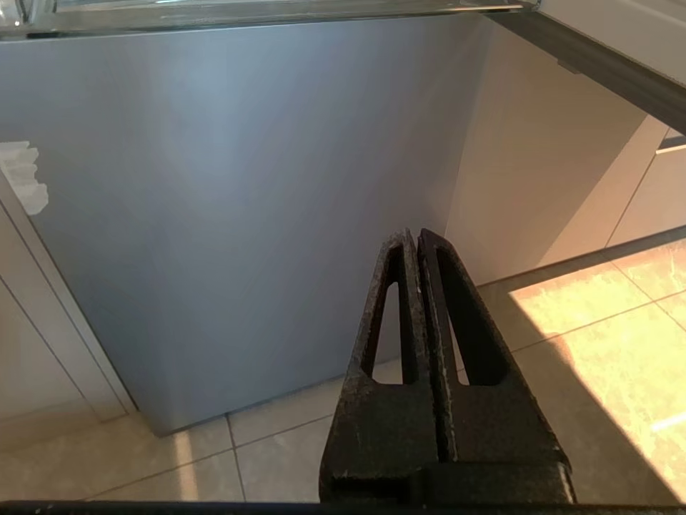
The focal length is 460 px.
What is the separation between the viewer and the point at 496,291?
127.5cm

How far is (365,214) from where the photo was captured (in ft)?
2.56

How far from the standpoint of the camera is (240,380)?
3.149ft

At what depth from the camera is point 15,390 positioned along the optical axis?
88.2 cm

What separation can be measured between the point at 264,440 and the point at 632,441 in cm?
79.9

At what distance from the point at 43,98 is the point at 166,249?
246mm

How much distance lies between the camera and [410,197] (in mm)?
791

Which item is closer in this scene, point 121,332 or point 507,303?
point 121,332

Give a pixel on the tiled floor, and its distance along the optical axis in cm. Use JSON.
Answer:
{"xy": [667, 322], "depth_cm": 119.1}

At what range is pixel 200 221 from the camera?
67.7cm

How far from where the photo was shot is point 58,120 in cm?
52.9

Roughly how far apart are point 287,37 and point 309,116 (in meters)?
0.11

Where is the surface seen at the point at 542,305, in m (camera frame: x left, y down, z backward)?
(-0.554, 0.134, -1.234)

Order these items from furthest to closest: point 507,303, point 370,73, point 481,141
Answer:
point 507,303 > point 481,141 > point 370,73

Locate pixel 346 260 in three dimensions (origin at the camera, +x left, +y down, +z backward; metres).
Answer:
(-0.008, 0.006, -0.840)

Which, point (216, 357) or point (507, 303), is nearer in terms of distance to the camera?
point (216, 357)

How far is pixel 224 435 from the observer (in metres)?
1.00

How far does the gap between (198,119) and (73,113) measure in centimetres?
13.1
